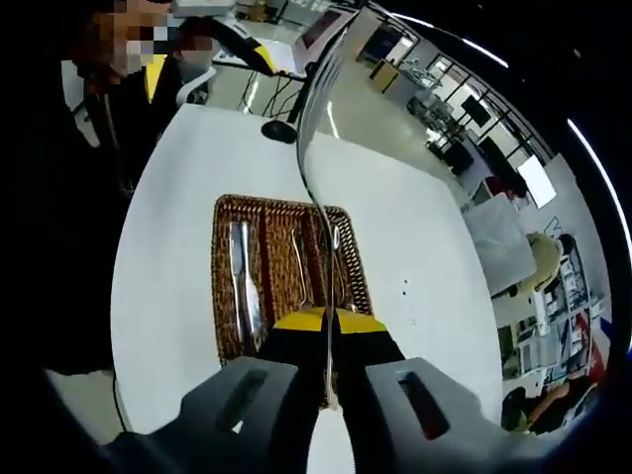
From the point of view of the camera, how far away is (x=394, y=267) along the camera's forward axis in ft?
1.569

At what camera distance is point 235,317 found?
0.285 meters

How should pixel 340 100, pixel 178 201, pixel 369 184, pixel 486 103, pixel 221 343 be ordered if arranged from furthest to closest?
pixel 486 103, pixel 340 100, pixel 369 184, pixel 178 201, pixel 221 343

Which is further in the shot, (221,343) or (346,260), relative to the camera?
(346,260)

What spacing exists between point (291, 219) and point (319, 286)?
0.141 m

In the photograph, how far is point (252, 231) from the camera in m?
0.361

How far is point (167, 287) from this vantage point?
25.8 cm

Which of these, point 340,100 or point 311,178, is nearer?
point 311,178

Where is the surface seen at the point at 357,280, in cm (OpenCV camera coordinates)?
(7.5, 8.1, 37.7)

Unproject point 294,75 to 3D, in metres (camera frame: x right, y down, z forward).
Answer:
(-0.063, -0.425, 0.434)

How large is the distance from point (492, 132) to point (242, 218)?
606.1 centimetres

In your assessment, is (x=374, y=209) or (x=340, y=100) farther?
(x=340, y=100)

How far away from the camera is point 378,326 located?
0.091 m

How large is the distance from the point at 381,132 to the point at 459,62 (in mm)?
4113

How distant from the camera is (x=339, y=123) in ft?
7.879

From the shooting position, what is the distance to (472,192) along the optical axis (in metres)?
3.211

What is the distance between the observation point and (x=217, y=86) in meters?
1.714

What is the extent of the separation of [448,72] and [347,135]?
15.336 ft

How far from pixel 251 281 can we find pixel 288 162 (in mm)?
301

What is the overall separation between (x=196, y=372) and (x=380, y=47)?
6.829 metres

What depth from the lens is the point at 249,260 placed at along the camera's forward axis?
33.6cm

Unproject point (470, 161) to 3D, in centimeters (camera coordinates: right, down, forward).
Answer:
(309.5, -145.9, 318.1)

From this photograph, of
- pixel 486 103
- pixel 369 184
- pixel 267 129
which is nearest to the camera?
pixel 267 129
